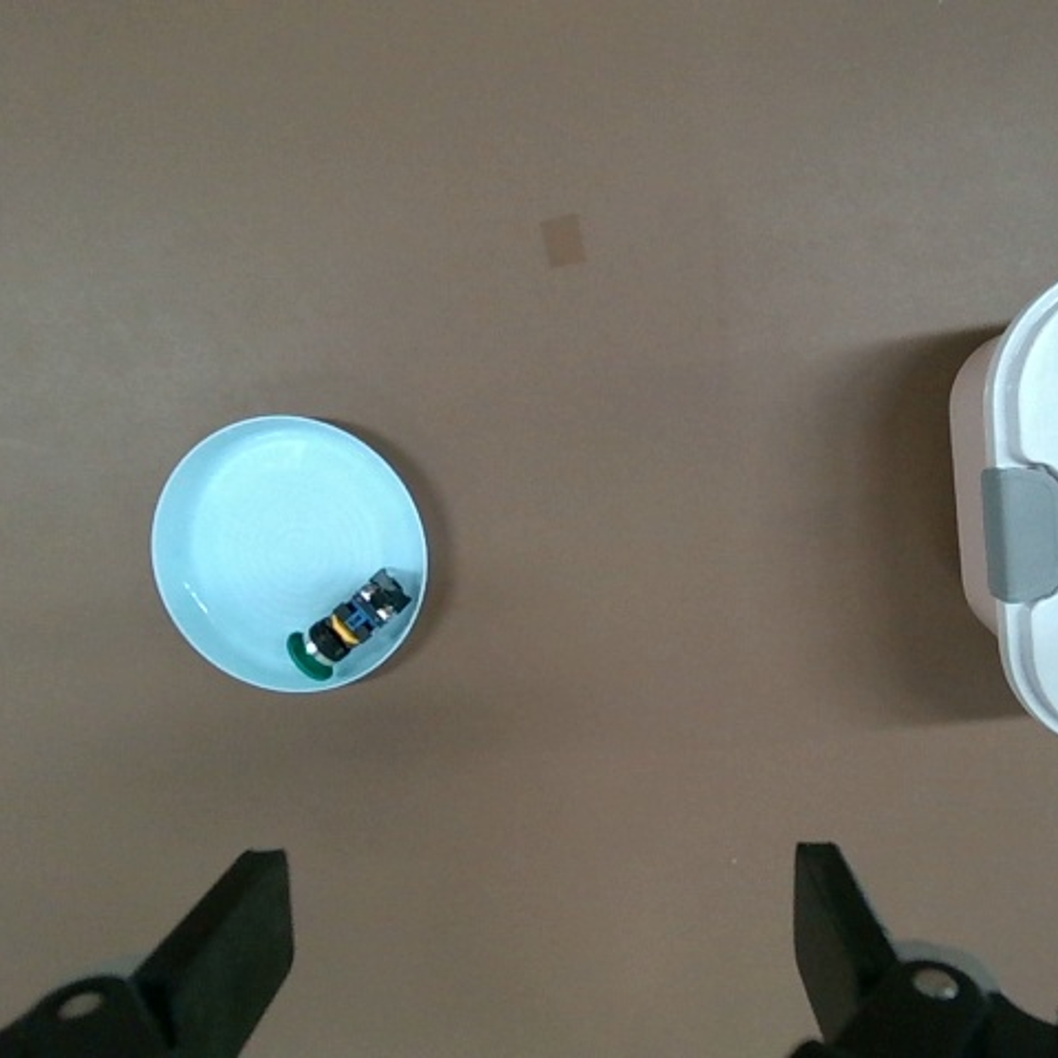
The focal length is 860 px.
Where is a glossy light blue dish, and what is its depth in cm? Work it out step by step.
Location: (278, 516)
Edge pixels: (289, 417), (289, 691)
Size in the image = 691 − 417 = 274 px
Real size ≈ 18.2 cm
Depth = focal length × real size / size in the image = 860 × 18.2 / 274 = 57.1 cm
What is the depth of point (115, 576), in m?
0.58
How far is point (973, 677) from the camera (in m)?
0.57
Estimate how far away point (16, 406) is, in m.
0.57
